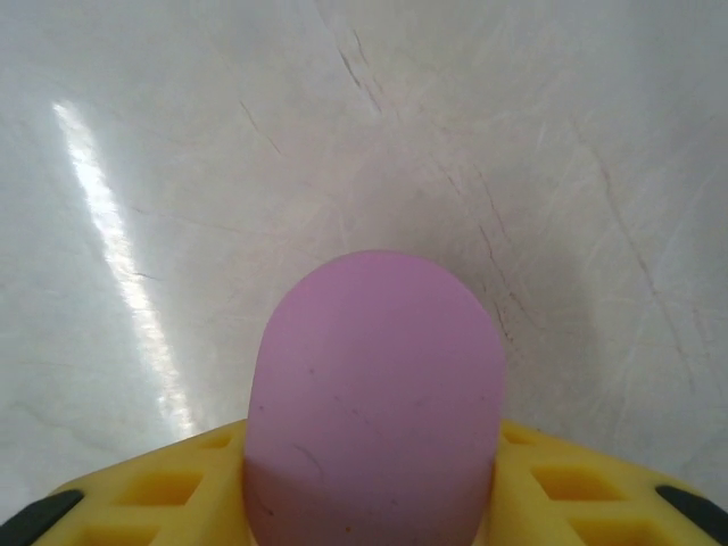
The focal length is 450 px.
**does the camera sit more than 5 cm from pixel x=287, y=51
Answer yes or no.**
yes

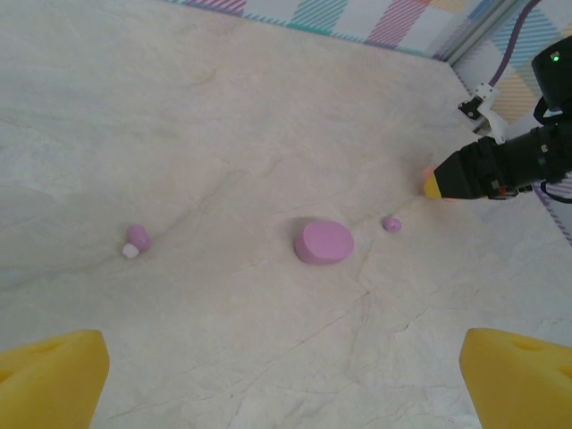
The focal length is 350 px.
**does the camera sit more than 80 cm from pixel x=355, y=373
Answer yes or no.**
no

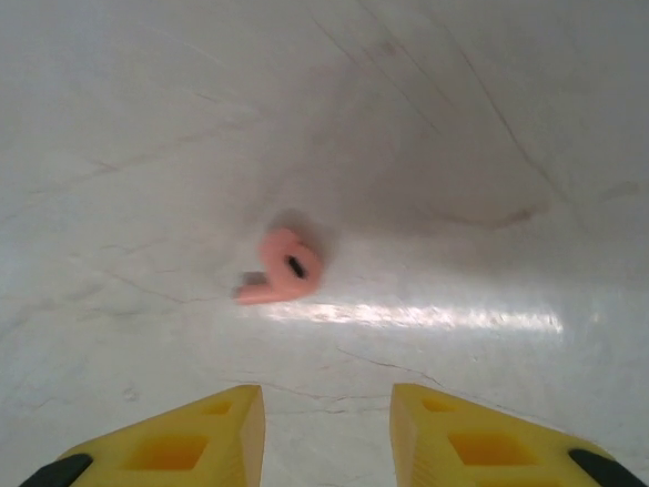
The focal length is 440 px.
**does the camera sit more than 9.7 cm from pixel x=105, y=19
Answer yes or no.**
yes

